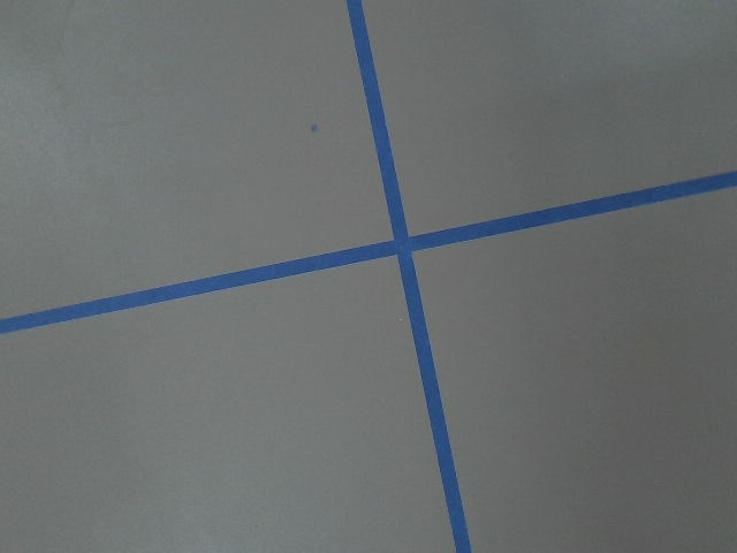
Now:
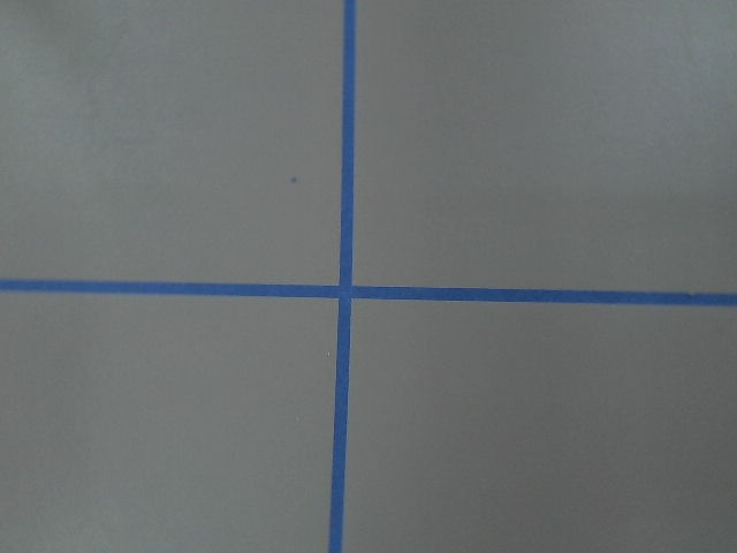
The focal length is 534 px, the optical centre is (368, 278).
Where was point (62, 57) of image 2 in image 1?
[10, 43]
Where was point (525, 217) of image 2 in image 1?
[596, 111]
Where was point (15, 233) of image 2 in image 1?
[14, 260]
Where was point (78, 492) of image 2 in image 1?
[161, 526]
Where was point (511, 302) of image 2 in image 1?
[599, 215]
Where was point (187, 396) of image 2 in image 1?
[252, 400]
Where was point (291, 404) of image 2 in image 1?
[371, 384]
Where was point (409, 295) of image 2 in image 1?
[478, 233]
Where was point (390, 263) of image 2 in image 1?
[448, 200]
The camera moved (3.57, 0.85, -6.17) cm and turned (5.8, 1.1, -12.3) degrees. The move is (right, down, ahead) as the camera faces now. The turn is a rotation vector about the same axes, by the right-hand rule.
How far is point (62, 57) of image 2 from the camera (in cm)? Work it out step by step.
In image 1: (10, 43)
Lens distortion: small
Corrected for the turn = (10, 43) rotated by (-5.8, -1.1, 12.3) degrees = (63, 34)
Shift in y = 34 − 57 = -23 px
Pixels from centre = 34 − 278 = -244 px
Depth = (focal length × move down − pixels from centre × move ahead) / shift = (534 × 0.85 − (-244) × (-6.17)) / (-23) = (453.9 − 1505.48) / (-23) = -1051.58 / (-23) = 45.7 cm
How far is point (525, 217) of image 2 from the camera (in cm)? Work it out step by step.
In image 1: (596, 111)
Lens distortion: small
Corrected for the turn = (596, 111) rotated by (-5.8, -1.1, 12.3) degrees = (603, 219)
Shift in x = 603 − 525 = 78 px
Pixels from centre = 603 − 368 = 235 px
Depth = (focal length × move right − pixels from centre × move ahead) / shift = (534 × 3.57 − 235 × (-6.17)) / 78 = (1906.38 − (-1449.95)) / 78 = 3356.33 / 78 = 43.0 cm
